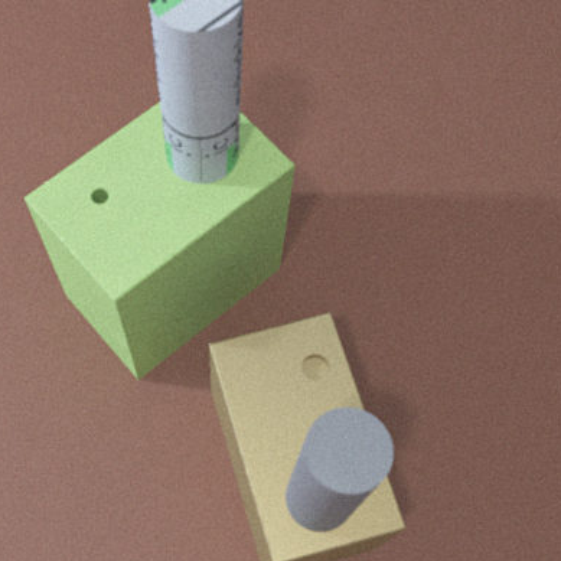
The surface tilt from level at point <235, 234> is 90 deg.
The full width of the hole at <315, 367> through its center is 0.009 m.
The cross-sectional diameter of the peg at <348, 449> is 0.021 m.
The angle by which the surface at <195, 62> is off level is 90 deg.
